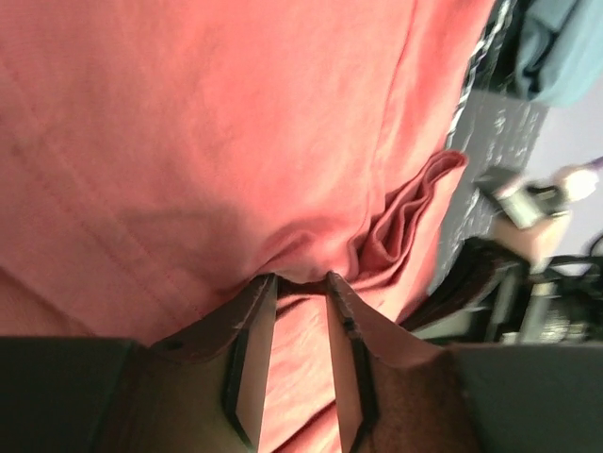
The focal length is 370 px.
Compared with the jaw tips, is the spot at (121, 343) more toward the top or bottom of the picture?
The spot at (121, 343) is closer to the bottom edge than the jaw tips.
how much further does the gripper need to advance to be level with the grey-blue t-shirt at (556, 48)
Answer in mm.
Roughly 199 mm ahead of the tips.
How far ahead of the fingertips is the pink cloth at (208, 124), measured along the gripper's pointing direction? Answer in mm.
Something like 11 mm.
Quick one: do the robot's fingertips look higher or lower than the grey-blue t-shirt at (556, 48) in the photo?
The robot's fingertips are lower in the photo.
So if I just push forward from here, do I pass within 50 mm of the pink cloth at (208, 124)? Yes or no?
No
